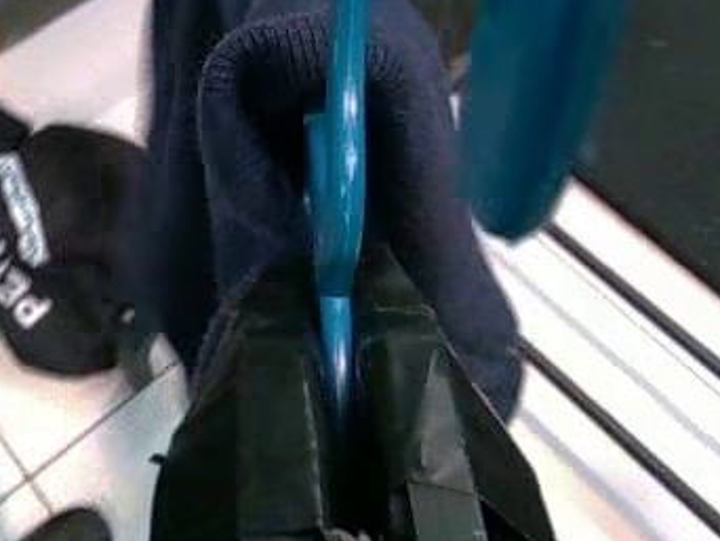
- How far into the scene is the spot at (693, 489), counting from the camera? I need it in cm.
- about 76.8 centimetres
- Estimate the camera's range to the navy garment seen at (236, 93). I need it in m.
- about 0.106 metres
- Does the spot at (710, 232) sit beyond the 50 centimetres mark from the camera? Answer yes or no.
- yes
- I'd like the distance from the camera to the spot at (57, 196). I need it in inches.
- about 31.8 inches
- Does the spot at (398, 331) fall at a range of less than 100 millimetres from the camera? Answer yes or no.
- yes
